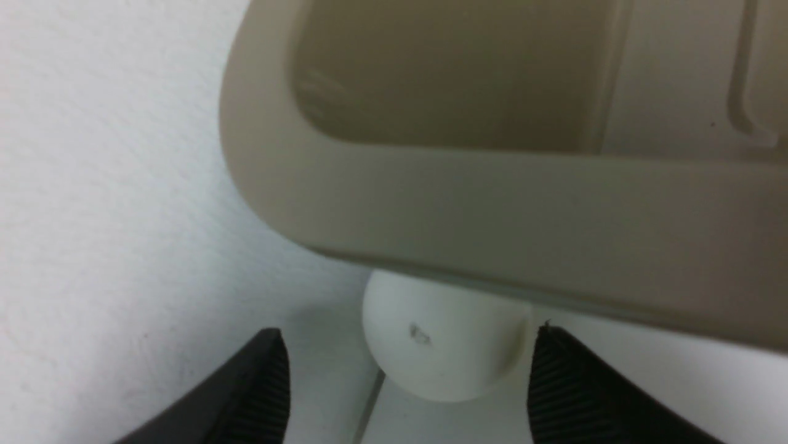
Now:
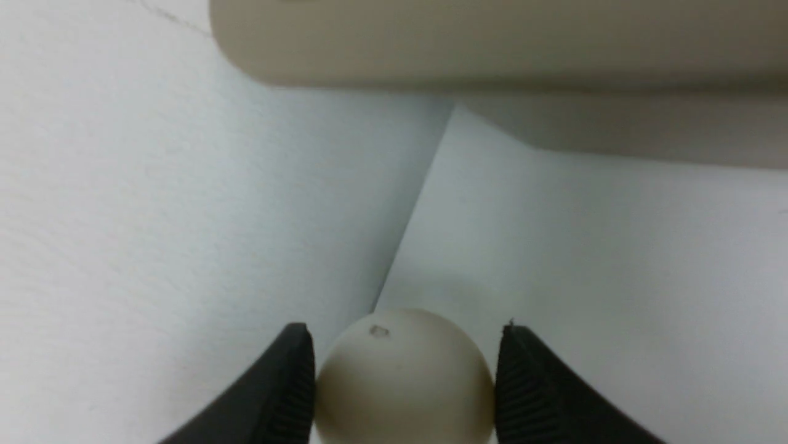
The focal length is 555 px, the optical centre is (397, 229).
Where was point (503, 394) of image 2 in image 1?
on the gripper
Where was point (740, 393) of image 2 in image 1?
out of view
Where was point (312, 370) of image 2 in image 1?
on the gripper
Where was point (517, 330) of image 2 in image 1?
on the gripper
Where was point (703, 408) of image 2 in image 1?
out of view
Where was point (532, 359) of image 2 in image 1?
on the gripper
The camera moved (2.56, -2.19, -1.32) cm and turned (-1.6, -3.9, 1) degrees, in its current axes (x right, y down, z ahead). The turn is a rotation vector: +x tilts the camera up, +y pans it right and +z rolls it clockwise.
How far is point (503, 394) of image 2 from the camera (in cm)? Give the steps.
Same point in image 1: it moves with the camera, so can't triangulate
Estimated depth: about 11.2 cm
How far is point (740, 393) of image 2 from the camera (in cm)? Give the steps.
Same point in image 1: out of view, so can't triangulate
Estimated depth: about 12.1 cm
